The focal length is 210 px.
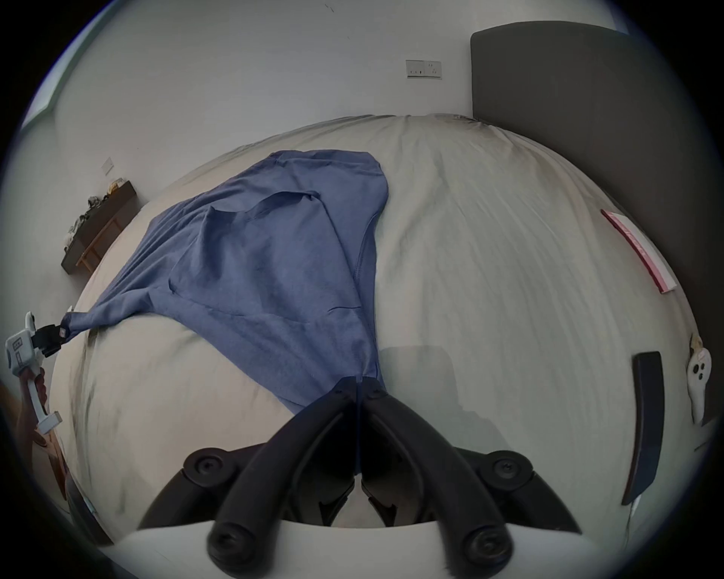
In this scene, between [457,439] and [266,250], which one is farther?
[266,250]

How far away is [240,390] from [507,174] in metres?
0.487

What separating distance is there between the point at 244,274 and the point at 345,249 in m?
0.110

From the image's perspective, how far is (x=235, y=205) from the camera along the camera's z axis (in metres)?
0.313

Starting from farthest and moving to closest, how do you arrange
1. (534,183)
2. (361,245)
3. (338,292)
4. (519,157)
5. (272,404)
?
1. (519,157)
2. (534,183)
3. (361,245)
4. (338,292)
5. (272,404)

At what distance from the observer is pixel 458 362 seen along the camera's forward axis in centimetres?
13.1

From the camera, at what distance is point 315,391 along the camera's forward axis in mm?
132

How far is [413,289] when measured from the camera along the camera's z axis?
0.172 meters

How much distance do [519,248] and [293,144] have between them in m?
0.731

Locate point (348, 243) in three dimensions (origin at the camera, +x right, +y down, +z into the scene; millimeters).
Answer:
(-14, -48, 215)

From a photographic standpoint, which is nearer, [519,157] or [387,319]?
[387,319]

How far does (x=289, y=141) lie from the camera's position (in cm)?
66.5

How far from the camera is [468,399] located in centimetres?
11.5

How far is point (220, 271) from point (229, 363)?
0.378 ft

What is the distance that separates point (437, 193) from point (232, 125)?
47.10 inches

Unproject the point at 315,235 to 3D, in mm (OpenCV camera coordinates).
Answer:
(-51, -60, 227)

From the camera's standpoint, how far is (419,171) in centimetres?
31.3

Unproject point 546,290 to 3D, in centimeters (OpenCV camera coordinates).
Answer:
(17.0, 0.0, 15.0)

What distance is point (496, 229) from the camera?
0.205 meters

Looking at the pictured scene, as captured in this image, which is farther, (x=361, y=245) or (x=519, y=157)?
(x=519, y=157)

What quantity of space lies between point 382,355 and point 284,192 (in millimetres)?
276

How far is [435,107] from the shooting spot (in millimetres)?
784

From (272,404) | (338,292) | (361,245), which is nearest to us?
(272,404)
